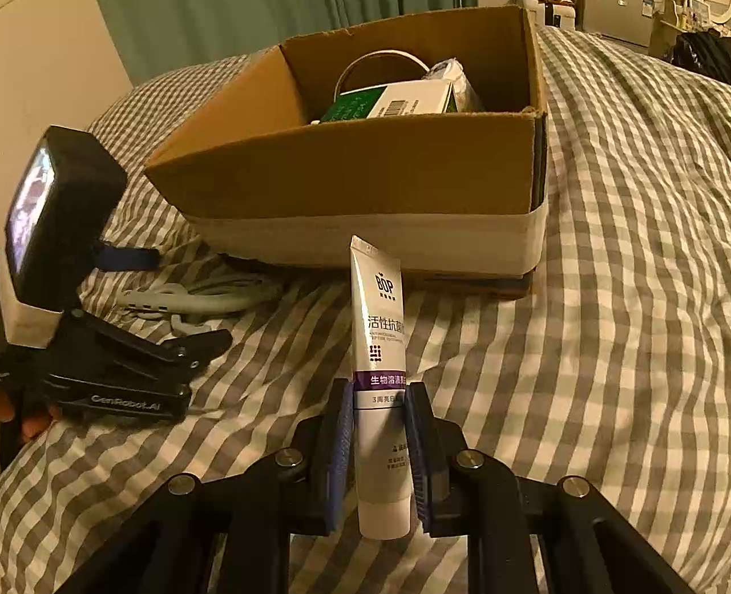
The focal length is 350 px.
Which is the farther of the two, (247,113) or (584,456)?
(247,113)

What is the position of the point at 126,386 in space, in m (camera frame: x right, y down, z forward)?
(-0.109, 0.040, 0.129)

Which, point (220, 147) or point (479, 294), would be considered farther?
point (479, 294)

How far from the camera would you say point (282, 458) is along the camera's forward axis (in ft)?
0.255

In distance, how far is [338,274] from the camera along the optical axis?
8.16 inches

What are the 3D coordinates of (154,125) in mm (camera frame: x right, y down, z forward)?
(-380, -308, 495)

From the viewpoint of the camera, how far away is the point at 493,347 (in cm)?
16.1

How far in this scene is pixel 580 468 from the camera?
11.6 cm

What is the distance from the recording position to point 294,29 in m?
1.424

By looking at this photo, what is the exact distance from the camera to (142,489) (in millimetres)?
118

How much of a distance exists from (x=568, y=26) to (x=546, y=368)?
6.079 feet

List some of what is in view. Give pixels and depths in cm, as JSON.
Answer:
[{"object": "white toothpaste tube", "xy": [379, 317], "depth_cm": 12.5}, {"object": "cardboard box", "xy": [356, 186], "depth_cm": 13.9}, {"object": "checked bedspread", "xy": [664, 317], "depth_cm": 13.6}]

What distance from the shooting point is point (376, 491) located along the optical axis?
0.112 meters

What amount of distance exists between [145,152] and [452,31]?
1.425ft

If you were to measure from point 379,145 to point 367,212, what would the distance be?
3.7cm

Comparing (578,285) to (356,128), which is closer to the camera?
(356,128)

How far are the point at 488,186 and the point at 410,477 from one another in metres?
0.110

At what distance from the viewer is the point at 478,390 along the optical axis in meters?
0.152
